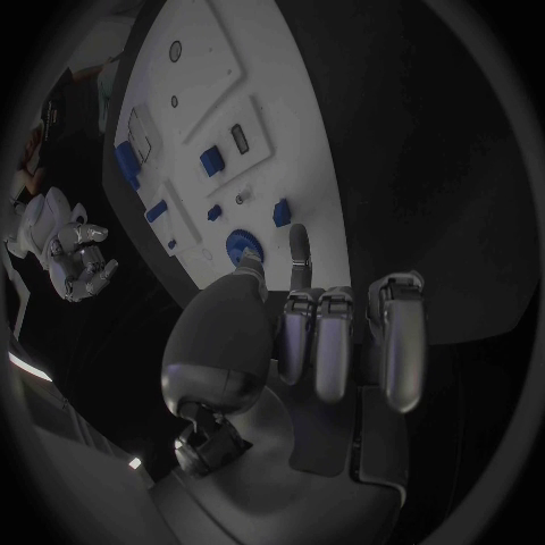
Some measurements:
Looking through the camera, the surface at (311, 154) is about 12.3 cm away.
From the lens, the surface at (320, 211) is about 15.3 cm away.
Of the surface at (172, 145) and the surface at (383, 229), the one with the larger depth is the surface at (172, 145).
